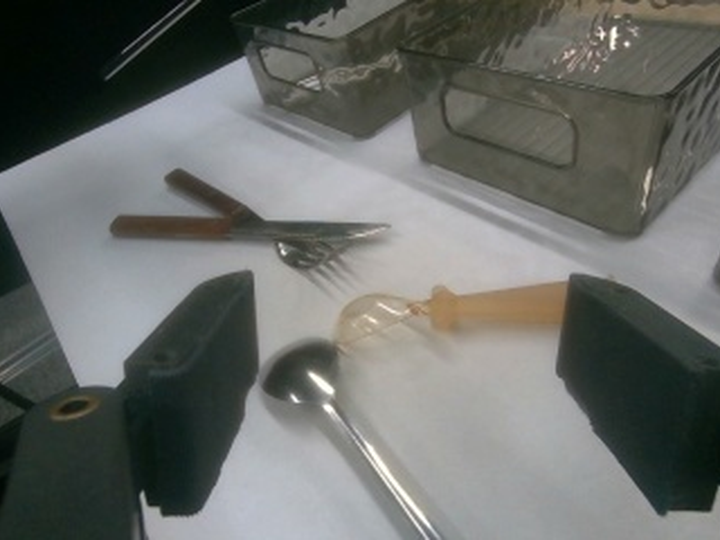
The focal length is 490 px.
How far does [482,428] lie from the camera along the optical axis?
0.191 m

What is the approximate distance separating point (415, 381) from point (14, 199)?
1.318 feet

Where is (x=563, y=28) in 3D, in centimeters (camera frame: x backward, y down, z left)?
(-38.2, -19.1, -16.0)

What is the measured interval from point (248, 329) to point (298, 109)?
0.354 metres

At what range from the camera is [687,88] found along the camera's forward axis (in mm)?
196

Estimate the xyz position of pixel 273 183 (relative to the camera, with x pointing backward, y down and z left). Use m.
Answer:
(-0.353, -0.062, 0.062)

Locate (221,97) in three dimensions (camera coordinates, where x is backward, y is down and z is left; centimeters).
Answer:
(-48.6, -17.1, 13.7)

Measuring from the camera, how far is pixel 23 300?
1.412m

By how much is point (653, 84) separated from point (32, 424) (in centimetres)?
39.5

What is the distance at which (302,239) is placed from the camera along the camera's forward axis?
0.291 m

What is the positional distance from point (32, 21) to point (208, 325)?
51.35 inches

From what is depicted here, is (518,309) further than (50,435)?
Yes

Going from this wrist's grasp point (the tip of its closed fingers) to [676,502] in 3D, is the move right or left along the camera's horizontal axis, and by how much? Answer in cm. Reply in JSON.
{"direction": "right", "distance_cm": 3.7}

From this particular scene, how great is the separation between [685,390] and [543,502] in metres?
0.120

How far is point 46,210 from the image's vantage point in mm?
397

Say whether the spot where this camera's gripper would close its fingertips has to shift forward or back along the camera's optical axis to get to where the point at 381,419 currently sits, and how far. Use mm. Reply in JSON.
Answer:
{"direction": "forward", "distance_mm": 91}

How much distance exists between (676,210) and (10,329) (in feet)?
5.181

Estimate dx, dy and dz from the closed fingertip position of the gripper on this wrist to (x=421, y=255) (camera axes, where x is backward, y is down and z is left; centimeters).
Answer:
(-15.5, -1.5, -2.4)

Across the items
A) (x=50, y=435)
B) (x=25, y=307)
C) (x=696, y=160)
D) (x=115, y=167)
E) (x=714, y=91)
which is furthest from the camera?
(x=25, y=307)

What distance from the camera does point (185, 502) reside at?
7.2cm

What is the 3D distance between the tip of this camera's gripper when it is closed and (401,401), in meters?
0.107

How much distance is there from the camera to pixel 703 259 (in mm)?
225

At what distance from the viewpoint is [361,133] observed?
14.48 inches

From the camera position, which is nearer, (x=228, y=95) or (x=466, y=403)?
(x=466, y=403)

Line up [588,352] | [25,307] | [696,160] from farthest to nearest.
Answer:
[25,307], [696,160], [588,352]

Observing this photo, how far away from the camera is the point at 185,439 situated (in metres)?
0.069

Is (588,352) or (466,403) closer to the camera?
(588,352)
